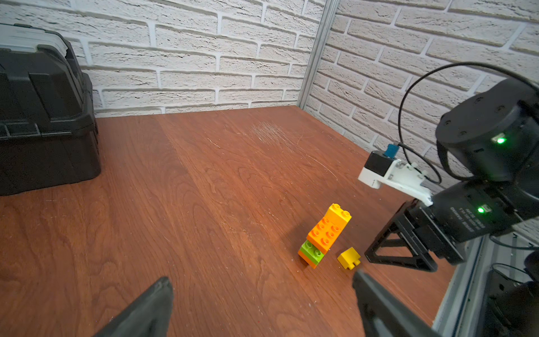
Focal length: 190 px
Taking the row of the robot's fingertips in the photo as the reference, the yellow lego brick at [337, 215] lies above it.
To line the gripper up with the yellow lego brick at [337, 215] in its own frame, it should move 10.6 centimeters right and 8.9 centimeters down.
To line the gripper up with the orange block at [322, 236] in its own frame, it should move 8.1 centimeters right and 10.6 centimeters down.
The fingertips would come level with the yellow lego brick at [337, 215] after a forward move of 15.9 centimeters.
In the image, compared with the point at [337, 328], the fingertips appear higher.
